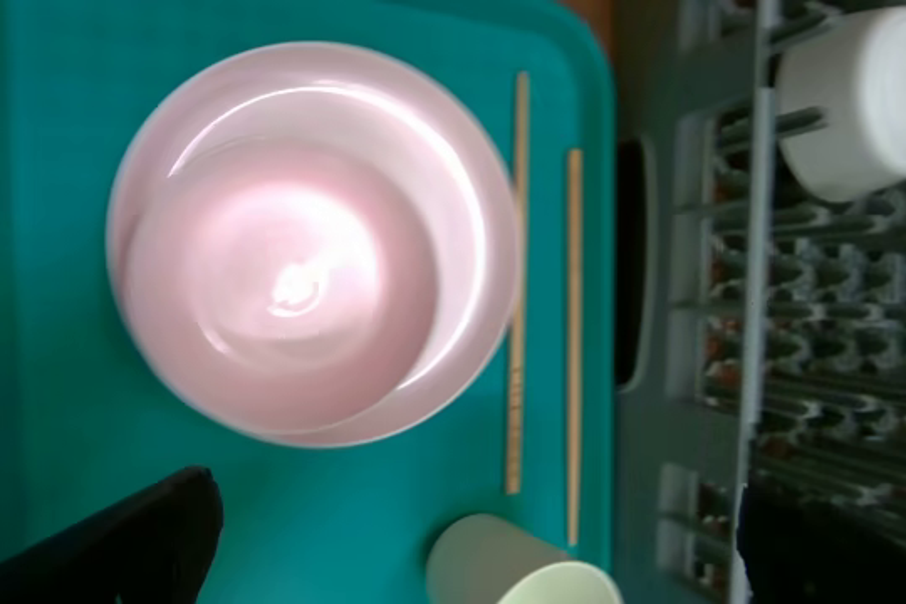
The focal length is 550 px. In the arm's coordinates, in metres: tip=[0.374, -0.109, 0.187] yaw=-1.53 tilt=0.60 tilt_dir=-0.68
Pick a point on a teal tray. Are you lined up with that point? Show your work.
Teal tray: at (79, 430)
Where the gripper would land if lowered vertically: (318, 364)
Gap right in the picture ~ -0.099 m
Gap up in the picture ~ -0.024 m
Picture right, in the arm's axes = (cos(yaw), sin(yaw)) = (cos(-1.53), sin(-1.53)) = (0.041, -0.999)
Picture up, in the arm's axes = (-sin(yaw), cos(yaw)) = (0.999, 0.041)
Move = gap right * picture right + gap up * picture up = -0.099 * (0.041, -0.999) + (-0.024) * (0.999, 0.041) = (-0.028, 0.098) m
Goal = tip + move = (0.374, -0.109) + (-0.028, 0.098) = (0.346, -0.011) m
Distance to move = sqrt((-0.028)**2 + 0.098**2) = 0.102 m
Lined up (within 0.02 m)? 0.102 >= 0.02, so no
